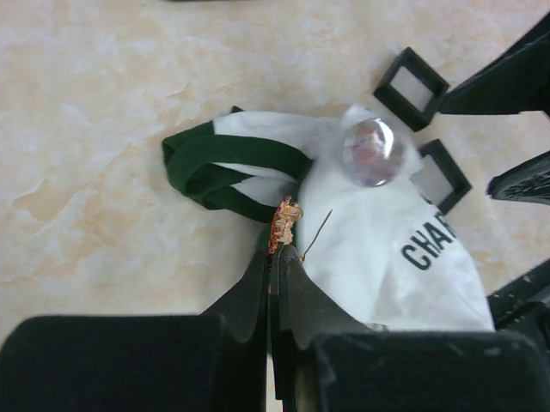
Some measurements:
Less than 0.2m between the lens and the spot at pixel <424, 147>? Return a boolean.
false
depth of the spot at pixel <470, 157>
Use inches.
I'd estimate 17.5in.
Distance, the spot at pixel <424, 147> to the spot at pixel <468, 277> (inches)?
Somewhere around 5.9in.
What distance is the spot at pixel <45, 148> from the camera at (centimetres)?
Looks like 29.8cm.
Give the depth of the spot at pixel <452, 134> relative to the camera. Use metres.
0.442m, roughly.
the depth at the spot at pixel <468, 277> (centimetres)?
About 34.8cm from the camera.
